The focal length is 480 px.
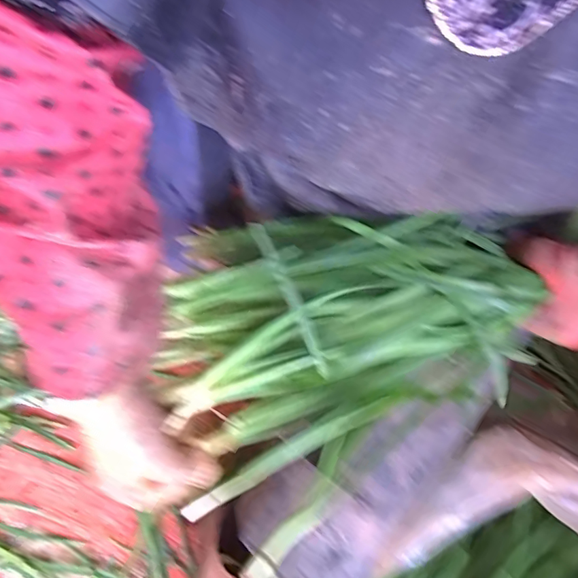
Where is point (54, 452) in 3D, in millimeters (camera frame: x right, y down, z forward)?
(-345, 241, 705)

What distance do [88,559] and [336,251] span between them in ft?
1.981

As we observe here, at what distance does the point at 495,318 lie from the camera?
34.0 centimetres

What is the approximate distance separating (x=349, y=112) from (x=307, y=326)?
15.3 cm

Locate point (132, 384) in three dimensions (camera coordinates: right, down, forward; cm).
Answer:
(-10.5, 6.4, 31.9)

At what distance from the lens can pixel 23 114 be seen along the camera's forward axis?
0.817ft

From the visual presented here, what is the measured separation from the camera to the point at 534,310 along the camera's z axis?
1.113ft

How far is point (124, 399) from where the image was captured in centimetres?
31.3

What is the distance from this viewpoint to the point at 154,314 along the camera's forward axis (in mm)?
341

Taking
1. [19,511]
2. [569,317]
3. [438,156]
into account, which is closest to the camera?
[438,156]

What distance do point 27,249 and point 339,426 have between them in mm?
239

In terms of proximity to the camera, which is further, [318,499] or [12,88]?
[318,499]

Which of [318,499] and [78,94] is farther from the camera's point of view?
[318,499]

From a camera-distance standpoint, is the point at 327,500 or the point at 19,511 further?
the point at 19,511

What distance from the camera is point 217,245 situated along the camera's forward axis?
430 mm

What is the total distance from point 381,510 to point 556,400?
438 mm

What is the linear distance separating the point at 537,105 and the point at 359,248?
0.152 metres

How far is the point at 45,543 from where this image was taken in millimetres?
659

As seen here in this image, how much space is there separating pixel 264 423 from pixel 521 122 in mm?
266

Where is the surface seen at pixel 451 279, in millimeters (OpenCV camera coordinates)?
(118, -7, 343)

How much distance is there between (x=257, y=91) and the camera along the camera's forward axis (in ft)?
0.854

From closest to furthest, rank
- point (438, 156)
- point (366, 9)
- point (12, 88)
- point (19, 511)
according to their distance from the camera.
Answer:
point (366, 9)
point (12, 88)
point (438, 156)
point (19, 511)

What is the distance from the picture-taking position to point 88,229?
28.8 cm
